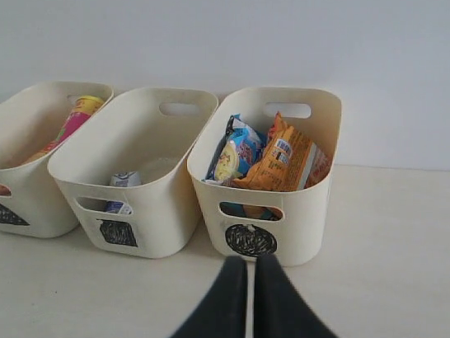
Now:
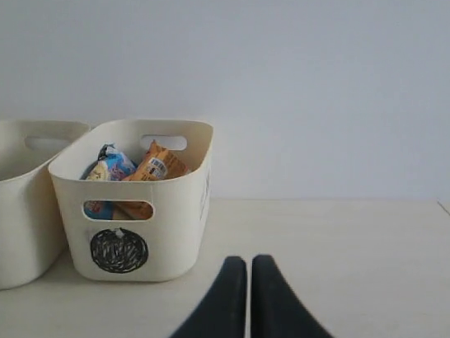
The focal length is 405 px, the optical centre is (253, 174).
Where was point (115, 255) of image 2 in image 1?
[247, 244]
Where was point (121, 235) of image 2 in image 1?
[253, 230]
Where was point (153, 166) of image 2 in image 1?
[279, 150]
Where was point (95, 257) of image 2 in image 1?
[229, 242]
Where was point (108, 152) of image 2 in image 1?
[235, 126]
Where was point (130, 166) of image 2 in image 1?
[256, 139]
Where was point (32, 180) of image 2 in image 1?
[174, 177]
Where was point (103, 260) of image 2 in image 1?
[236, 246]
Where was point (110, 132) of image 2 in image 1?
[235, 104]
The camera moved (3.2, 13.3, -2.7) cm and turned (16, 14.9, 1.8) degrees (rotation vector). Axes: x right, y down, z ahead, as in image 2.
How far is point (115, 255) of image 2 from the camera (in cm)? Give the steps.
Same point in image 1: (247, 244)
Lens distortion: small
Without the rotation = (247, 244) rotated by (-16, -14.9, -1.8) degrees = (137, 378)
Disparity in y = 378 - 255 = 123 px
Pixels from centre = 378 - 174 = 204 px
Depth = (focal length * move down - pixels from centre * move ahead) / disparity = (405 * 13.3 - 204 * (-2.7)) / 123 = (5386.5 - (-550.8)) / 123 = 5937.3 / 123 = 48.3 cm
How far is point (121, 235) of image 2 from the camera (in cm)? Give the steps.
Same point in image 1: (253, 230)
Lens distortion: small
Without the rotation = (253, 230) rotated by (-16, -14.9, -1.8) degrees = (144, 360)
Disparity in y = 360 - 235 = 125 px
Pixels from centre = 360 - 174 = 186 px
Depth = (focal length * move down - pixels from centre * move ahead) / disparity = (405 * 13.3 - 186 * (-2.7)) / 125 = (5386.5 - (-502.2)) / 125 = 5888.7 / 125 = 47.1 cm
